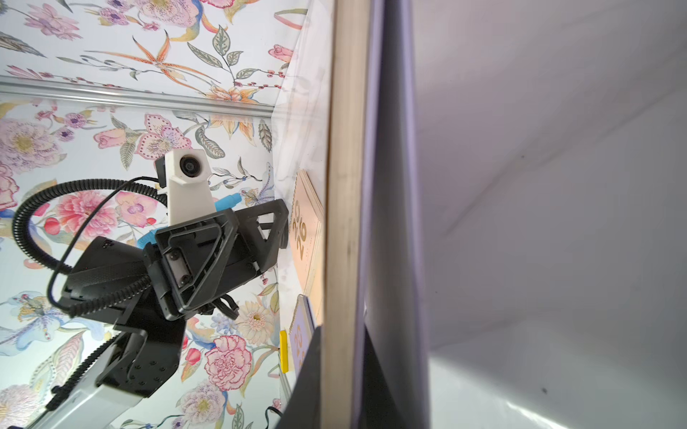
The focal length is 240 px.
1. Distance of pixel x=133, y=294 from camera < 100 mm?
No.
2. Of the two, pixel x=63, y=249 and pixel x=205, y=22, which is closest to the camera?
Pixel x=205, y=22.
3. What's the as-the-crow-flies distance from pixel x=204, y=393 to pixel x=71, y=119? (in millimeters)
About 798 mm.
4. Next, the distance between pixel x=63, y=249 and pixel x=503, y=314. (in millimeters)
About 926 mm.
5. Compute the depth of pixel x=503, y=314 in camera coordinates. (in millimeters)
About 112 mm.
